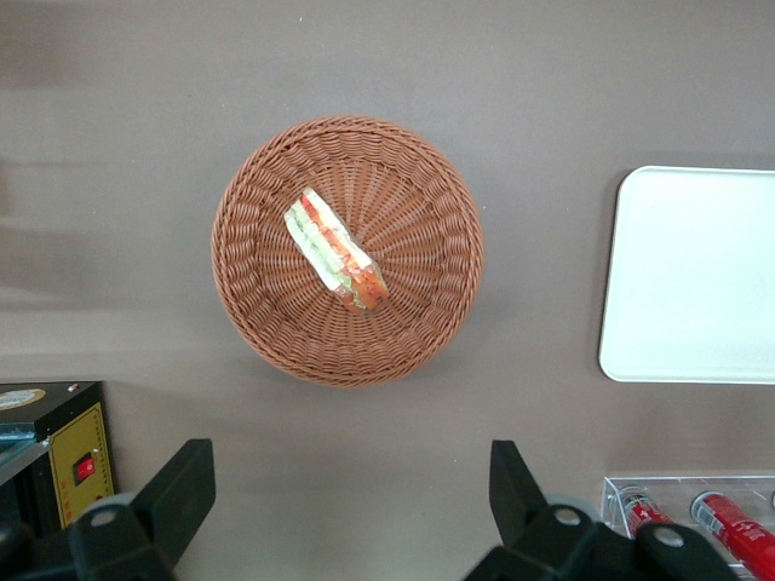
1. Would someone be mistaken to describe the sandwich as smaller than the basket at pixel (x=423, y=315)?
Options: no | yes
no
2. When packing a bag, which of the basket at pixel (x=423, y=315) or the sandwich is the less bulky item to fit in?
Options: the sandwich | the basket
the sandwich
